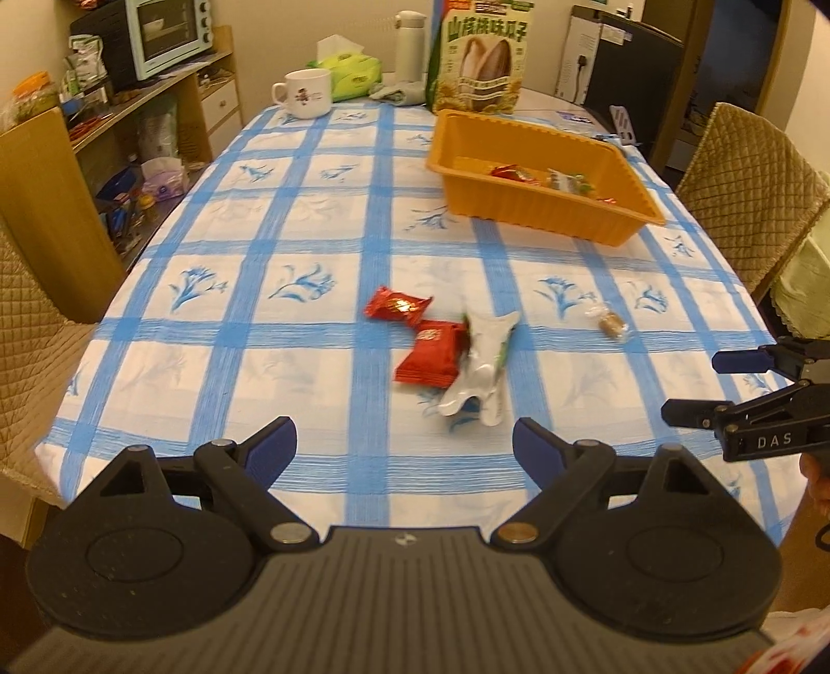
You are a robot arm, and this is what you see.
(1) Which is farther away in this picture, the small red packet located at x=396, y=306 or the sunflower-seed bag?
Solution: The sunflower-seed bag is the more distant one.
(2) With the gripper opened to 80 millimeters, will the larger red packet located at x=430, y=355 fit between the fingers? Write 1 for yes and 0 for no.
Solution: 1
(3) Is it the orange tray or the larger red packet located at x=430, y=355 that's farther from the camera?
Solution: the orange tray
